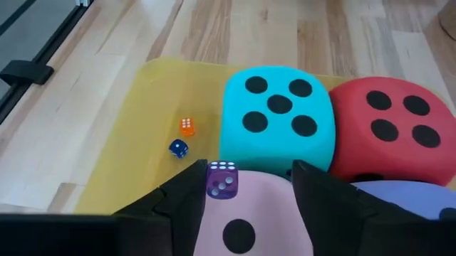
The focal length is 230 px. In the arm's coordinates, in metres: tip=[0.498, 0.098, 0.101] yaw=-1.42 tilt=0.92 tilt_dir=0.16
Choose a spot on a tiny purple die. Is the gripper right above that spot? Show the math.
Tiny purple die: pixel (222, 169)
Spot straight below the gripper: (247, 187)
Offset right in the image: about -0.013 m
Offset up in the image: about -0.002 m
Image right, in the arm's axes = (cos(yaw), sin(yaw)) = (cos(-1.42), sin(-1.42)) = (0.150, -0.989)
Image up, in the arm's axes = (-sin(yaw), cos(yaw)) = (0.989, 0.150)
Move = offset right * image right + offset up * image up = -0.013 * (0.150, -0.989) + (-0.002) * (0.989, 0.150) = (-0.004, 0.013) m
New position = tip + move = (0.498, 0.098) + (-0.004, 0.013) = (0.494, 0.111) m
Length of the move = sqrt((-0.004)^2 + 0.013^2) = 0.014 m
Lined up (within 0.02 m)? 0.014 < 0.02, so yes
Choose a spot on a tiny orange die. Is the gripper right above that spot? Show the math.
Tiny orange die: pixel (187, 126)
Spot straight below the gripper: (247, 187)
Offset right in the image: about -0.053 m
Offset up in the image: about 0.083 m
Image right, in the arm's axes = (cos(yaw), sin(yaw)) = (cos(-1.42), sin(-1.42)) = (0.150, -0.989)
Image up, in the arm's axes = (-sin(yaw), cos(yaw)) = (0.989, 0.150)
Move = offset right * image right + offset up * image up = -0.053 * (0.150, -0.989) + 0.083 * (0.989, 0.150) = (0.074, 0.065) m
New position = tip + move = (0.498, 0.098) + (0.074, 0.065) = (0.572, 0.163) m
Length of the move = sqrt(0.074^2 + 0.065^2) = 0.098 m
Lined up (within 0.02 m)? 0.098 >= 0.02, so no
